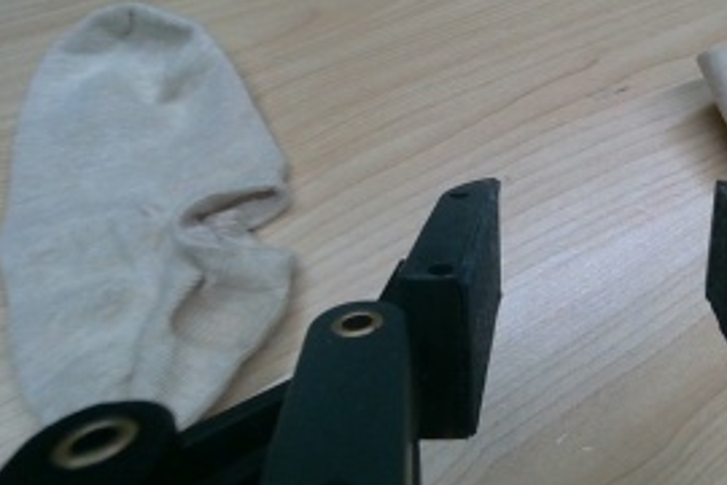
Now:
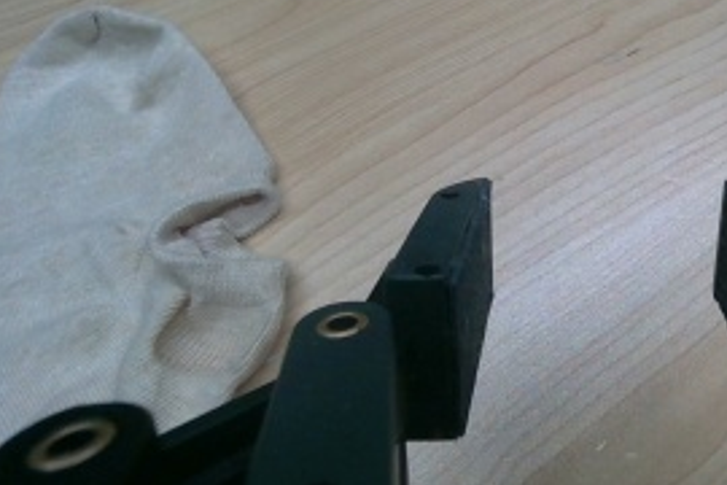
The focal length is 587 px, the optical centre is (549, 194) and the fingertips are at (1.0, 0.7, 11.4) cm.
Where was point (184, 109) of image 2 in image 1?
[207, 105]
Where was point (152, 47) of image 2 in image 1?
[181, 45]
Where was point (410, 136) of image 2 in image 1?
[413, 148]
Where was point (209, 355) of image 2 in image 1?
[219, 332]
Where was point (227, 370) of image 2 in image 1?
[235, 346]
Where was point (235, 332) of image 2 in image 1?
[244, 313]
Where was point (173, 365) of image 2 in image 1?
[186, 337]
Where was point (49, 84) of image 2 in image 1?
[81, 71]
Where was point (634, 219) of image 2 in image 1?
[607, 242]
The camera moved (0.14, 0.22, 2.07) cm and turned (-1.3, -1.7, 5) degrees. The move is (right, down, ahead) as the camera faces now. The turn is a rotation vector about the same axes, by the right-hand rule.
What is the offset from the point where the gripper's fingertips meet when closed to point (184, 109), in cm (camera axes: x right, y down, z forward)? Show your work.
In image 1: (207, 105)
Lens distortion: small
Corrected for the turn = (207, 105) rotated by (1.3, 1.7, -5) degrees = (222, 122)
Shift in x = 222 - 184 = 38 px
Pixels from centre = 222 - 549 = -327 px
Depth = (focal length * move right - pixels from centre * move ahead) / shift = (587 * 0.14 - (-327) * 2.07) / 38 = (82.18 - (-676.89)) / 38 = 759.07 / 38 = 20.0 cm
Right of the camera: about -12.6 cm
Down from the camera: about -2.9 cm
From the fingertips = (right, down, depth) - fingertips = (-12.6, -2.9, 20.0) - (1.0, 0.7, 11.4) = (-13.6, -3.6, 8.6) cm
Would closing now pinch that exact spot? no
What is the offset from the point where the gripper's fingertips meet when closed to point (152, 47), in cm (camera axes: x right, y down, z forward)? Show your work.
In image 1: (181, 45)
Lens distortion: small
Corrected for the turn = (181, 45) rotated by (1.3, 1.7, -5) degrees = (191, 65)
Shift in x = 191 - 152 = 39 px
Pixels from centre = 191 - 549 = -358 px
Depth = (focal length * move right - pixels from centre * move ahead) / shift = (587 * 0.14 - (-358) * 2.07) / 39 = (82.18 - (-741.06)) / 39 = 823.24 / 39 = 21.1 cm
Right of the camera: about -14.5 cm
Down from the camera: about -5.4 cm
From the fingertips = (right, down, depth) - fingertips = (-14.5, -5.4, 21.1) - (1.0, 0.7, 11.4) = (-15.5, -6.1, 9.7) cm
Would closing now pinch that exact spot? no
